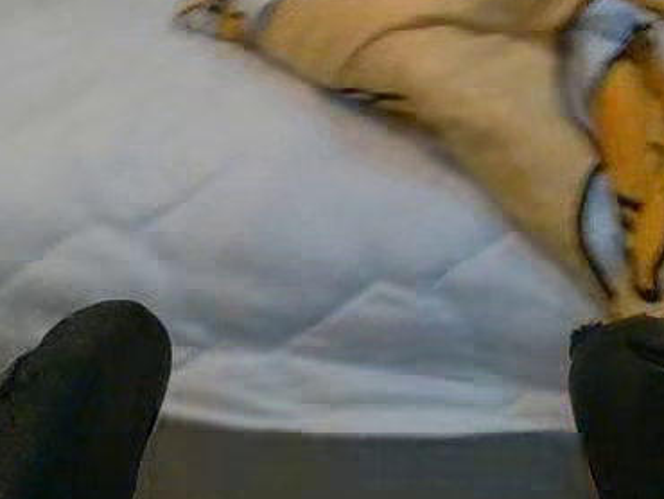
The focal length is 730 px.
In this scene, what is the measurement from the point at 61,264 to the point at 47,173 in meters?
0.07

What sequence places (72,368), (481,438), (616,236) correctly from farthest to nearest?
(481,438) → (616,236) → (72,368)

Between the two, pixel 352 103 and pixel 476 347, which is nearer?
pixel 476 347

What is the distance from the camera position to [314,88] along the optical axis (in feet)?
1.71

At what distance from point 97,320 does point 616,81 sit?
0.39 meters

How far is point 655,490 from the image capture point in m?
0.08

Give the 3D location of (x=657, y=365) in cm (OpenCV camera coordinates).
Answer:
(3.6, 1.3, 8.1)

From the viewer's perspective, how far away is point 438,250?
425 mm

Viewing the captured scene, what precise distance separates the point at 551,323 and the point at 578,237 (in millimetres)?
50

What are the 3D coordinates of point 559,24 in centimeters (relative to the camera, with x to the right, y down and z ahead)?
(13.4, -13.3, 44.5)

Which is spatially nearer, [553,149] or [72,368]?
[72,368]

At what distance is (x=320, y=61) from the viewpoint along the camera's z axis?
502 mm

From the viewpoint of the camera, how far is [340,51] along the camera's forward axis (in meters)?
0.48

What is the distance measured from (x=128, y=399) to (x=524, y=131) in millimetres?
364

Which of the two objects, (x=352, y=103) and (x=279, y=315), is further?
(x=352, y=103)

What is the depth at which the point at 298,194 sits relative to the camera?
454 millimetres

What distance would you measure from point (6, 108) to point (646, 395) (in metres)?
0.56

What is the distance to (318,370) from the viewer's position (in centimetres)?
43.7

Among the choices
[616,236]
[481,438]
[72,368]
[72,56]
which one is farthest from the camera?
[72,56]

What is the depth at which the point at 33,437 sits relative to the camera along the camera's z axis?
0.06m

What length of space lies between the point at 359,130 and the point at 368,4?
0.263ft

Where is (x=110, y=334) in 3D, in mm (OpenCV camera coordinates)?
(-26, 10, 85)

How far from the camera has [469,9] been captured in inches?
17.71
